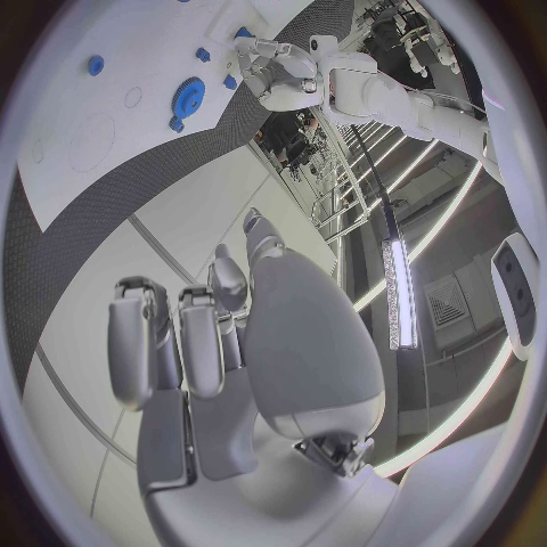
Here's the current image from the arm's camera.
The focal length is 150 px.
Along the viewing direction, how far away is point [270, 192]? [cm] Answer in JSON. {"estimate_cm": 124.5}
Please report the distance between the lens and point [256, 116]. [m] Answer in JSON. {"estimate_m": 0.455}
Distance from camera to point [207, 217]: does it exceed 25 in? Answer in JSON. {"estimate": true}
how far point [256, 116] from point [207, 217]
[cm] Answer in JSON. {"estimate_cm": 64.9}
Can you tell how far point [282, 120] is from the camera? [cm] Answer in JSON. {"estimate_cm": 151.5}
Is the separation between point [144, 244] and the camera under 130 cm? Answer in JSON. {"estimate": true}
